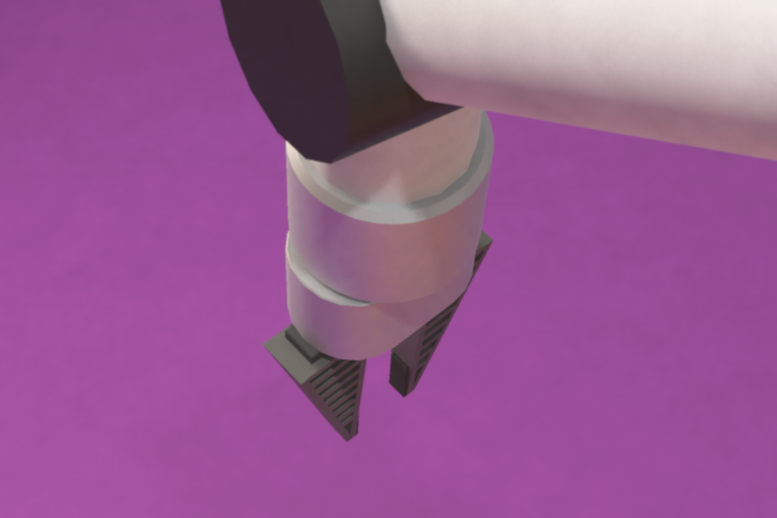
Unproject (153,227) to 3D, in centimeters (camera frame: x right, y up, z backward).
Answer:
(-30.7, 4.1, -202.3)

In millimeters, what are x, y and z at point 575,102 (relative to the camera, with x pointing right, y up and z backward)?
(46, 39, -383)

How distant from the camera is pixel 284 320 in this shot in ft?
6.137

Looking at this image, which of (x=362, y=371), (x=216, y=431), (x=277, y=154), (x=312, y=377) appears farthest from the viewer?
(x=277, y=154)

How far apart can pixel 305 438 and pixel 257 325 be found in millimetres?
200

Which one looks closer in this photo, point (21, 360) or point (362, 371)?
point (362, 371)

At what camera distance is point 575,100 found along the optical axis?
0.383 meters

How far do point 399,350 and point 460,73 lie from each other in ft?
0.954

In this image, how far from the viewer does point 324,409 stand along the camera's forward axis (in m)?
0.647

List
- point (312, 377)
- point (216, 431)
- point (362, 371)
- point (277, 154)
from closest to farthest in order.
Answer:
point (312, 377)
point (362, 371)
point (216, 431)
point (277, 154)

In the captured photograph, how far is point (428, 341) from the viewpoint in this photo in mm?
683

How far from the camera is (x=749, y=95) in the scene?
1.075 feet

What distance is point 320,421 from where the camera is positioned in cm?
173.7

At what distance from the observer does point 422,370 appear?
70.7 cm

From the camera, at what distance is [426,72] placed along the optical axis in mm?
432

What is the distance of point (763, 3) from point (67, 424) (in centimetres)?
152.2

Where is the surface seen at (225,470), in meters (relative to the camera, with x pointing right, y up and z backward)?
(-0.178, -0.231, -1.688)

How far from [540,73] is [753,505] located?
1.305 m

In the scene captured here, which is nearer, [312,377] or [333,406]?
[312,377]

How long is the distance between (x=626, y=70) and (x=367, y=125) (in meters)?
0.113

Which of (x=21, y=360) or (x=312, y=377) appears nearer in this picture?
(x=312, y=377)

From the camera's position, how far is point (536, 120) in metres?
2.161

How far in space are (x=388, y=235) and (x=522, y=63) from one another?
149mm
